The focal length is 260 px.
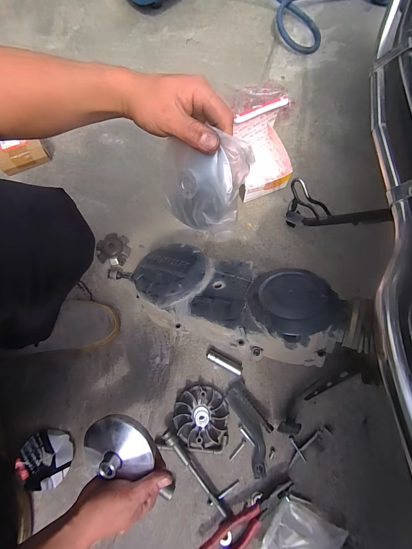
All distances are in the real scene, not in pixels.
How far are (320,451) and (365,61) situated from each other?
1059 millimetres

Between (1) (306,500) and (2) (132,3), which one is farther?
(2) (132,3)

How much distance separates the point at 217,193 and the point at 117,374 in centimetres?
44.7

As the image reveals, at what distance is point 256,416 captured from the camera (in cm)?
51.0

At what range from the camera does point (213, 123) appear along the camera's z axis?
28.1 cm

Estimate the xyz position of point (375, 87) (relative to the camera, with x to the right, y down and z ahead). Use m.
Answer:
(0.283, -0.313, 0.437)

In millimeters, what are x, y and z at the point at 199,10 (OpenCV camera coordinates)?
(-20, -861, 851)

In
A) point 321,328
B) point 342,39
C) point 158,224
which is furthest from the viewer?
point 342,39

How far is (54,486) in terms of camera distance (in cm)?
48.5

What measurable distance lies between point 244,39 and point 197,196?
83.8 centimetres

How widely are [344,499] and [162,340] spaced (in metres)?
0.458

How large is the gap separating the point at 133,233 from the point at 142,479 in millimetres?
490

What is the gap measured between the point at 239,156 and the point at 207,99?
0.214ft

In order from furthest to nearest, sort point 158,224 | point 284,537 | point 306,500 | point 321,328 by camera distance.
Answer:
point 158,224 > point 306,500 > point 284,537 > point 321,328

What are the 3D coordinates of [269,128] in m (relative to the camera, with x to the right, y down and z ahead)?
(0.151, -0.348, 0.622)

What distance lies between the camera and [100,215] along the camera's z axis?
0.652m

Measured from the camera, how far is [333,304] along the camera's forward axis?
385 mm

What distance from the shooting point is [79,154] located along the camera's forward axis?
70.2 centimetres

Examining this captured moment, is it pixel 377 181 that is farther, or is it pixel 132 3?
pixel 132 3

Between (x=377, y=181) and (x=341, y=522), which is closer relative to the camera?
(x=341, y=522)

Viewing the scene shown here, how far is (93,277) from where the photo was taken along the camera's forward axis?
0.620m

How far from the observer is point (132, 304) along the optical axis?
59.6 cm

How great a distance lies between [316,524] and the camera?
1.500ft
